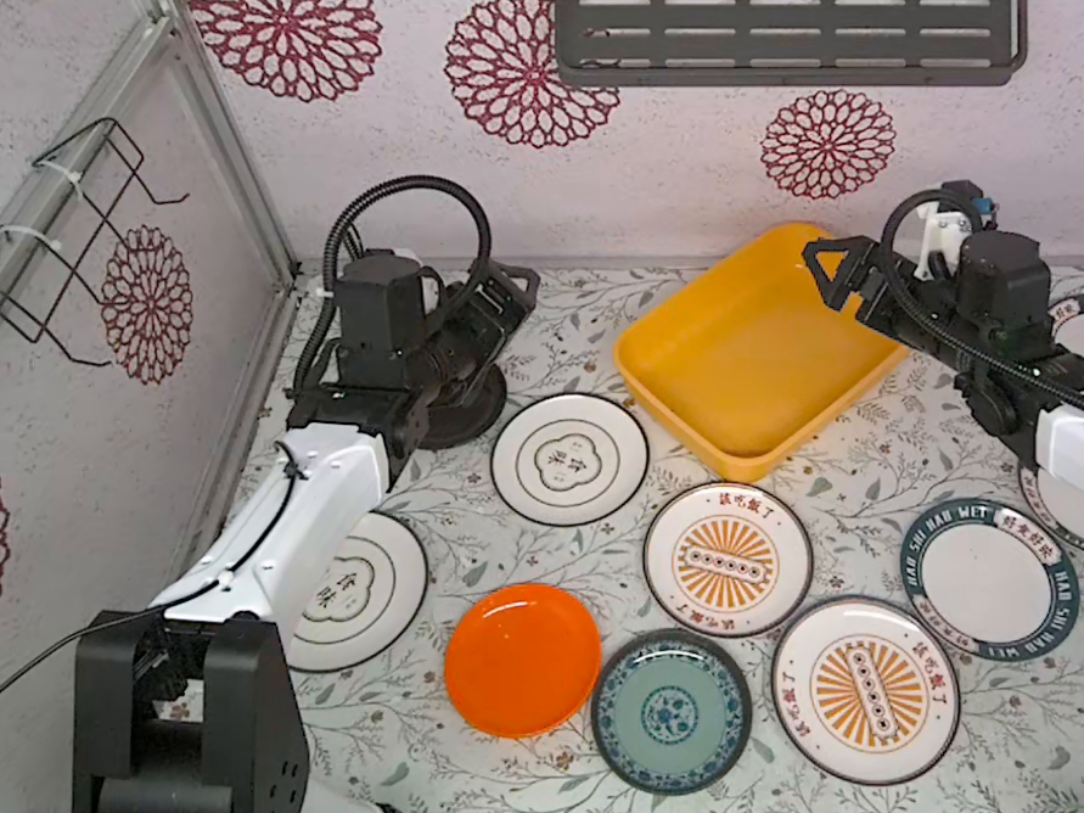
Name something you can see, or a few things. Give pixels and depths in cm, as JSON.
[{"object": "orange plate", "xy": [526, 660], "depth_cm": 87.5}, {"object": "black wire rack", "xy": [45, 274], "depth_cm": 76.8}, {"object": "teal patterned plate", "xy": [670, 712], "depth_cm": 85.8}]
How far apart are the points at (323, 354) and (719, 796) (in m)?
0.520
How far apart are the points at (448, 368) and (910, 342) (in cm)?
38.8
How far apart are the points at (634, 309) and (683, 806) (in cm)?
60.4
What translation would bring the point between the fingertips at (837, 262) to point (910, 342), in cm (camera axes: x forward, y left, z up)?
-9.0, -4.6, -7.7
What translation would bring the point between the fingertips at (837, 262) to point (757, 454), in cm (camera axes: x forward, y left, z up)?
10.3, 6.7, -19.5
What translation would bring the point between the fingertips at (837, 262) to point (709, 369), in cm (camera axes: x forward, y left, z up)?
24.6, 11.2, -10.7
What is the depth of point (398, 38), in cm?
102.7
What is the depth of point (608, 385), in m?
1.117
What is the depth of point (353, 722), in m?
0.855
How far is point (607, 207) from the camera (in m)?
1.239
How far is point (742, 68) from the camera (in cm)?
96.2
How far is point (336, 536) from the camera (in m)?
0.560
